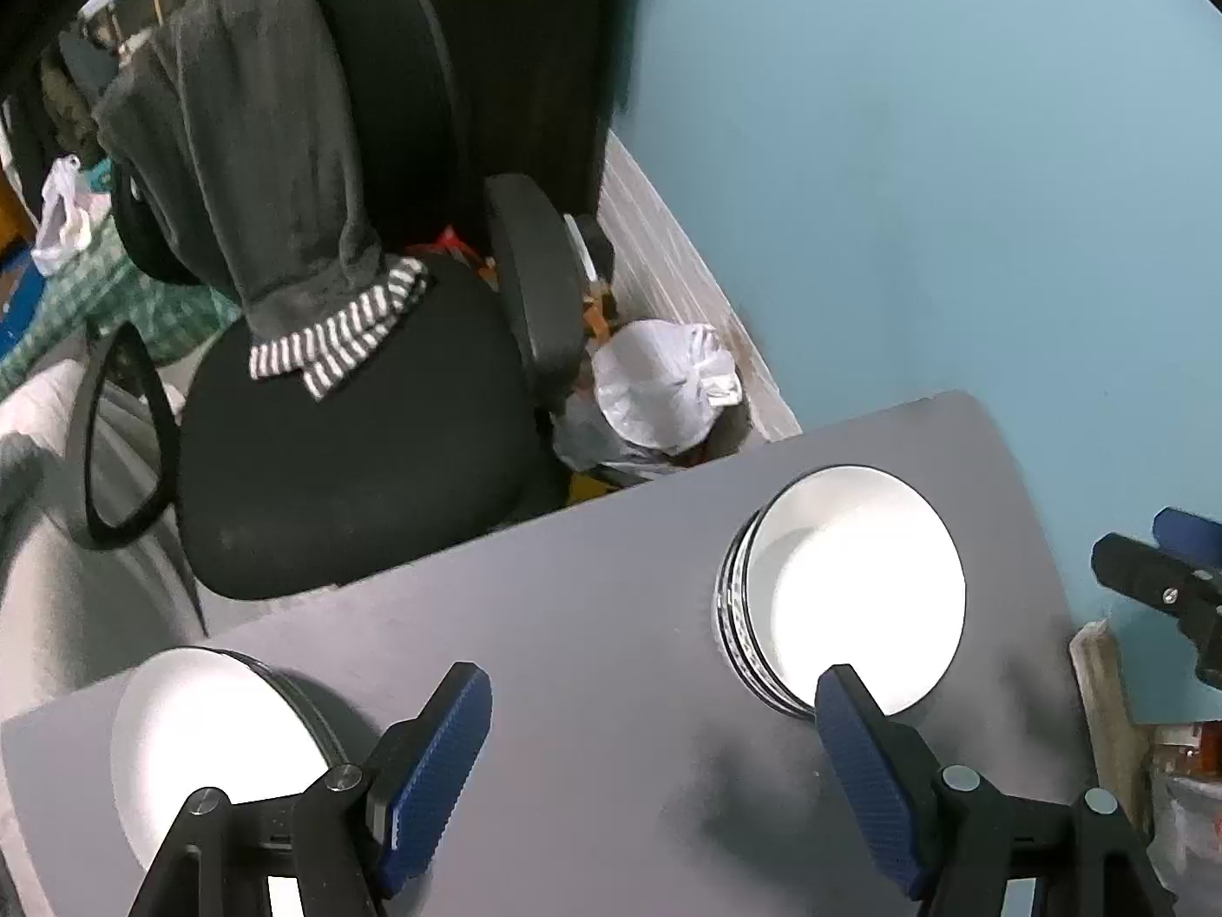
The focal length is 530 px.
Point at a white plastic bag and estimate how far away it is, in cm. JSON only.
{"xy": [665, 379], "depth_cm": 69.9}
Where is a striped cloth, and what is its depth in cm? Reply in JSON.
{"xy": [328, 348], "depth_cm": 51.2}
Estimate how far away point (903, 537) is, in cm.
24.4
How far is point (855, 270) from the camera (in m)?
0.451
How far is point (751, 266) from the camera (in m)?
0.609
